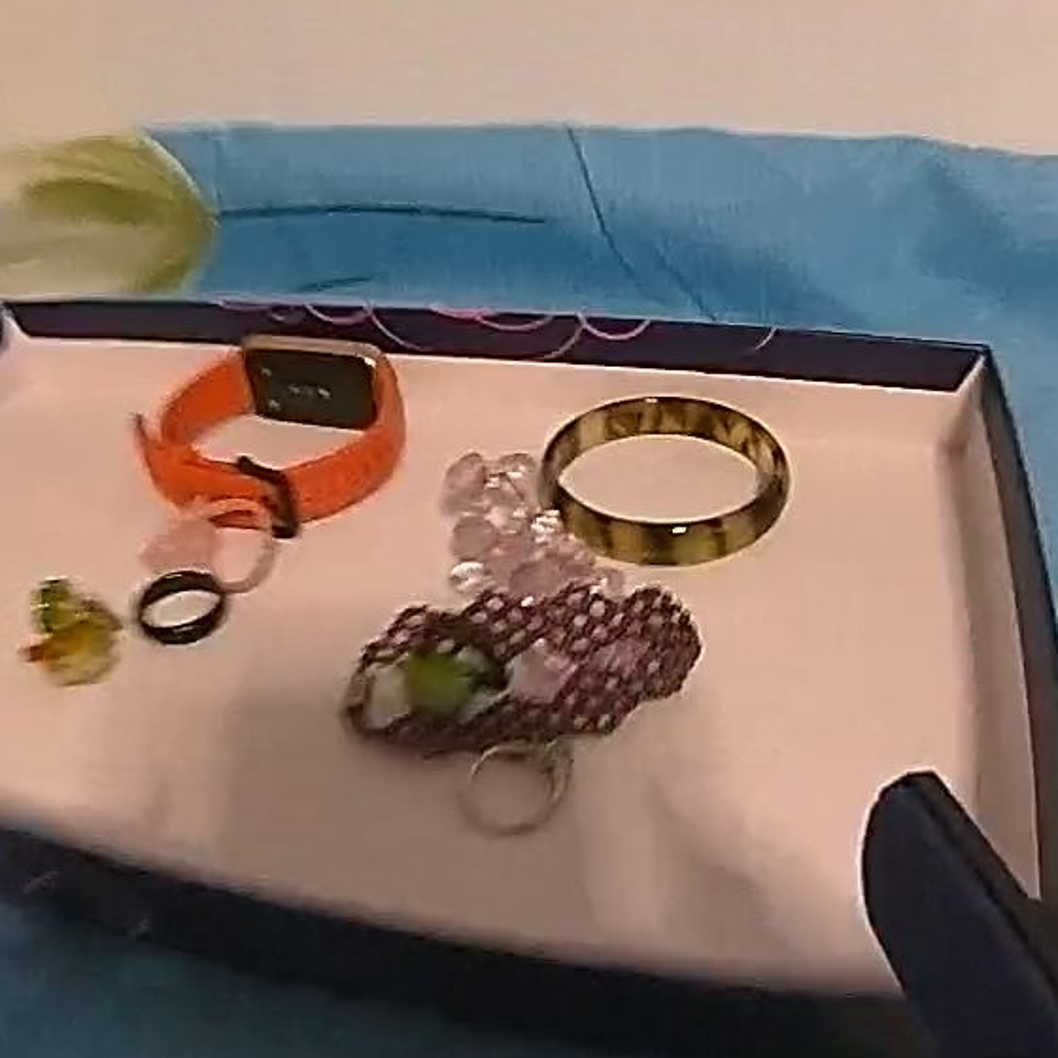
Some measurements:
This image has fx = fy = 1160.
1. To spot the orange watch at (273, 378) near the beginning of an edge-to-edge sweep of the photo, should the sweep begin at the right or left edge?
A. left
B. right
A.
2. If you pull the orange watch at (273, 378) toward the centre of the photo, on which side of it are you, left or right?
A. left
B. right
B.
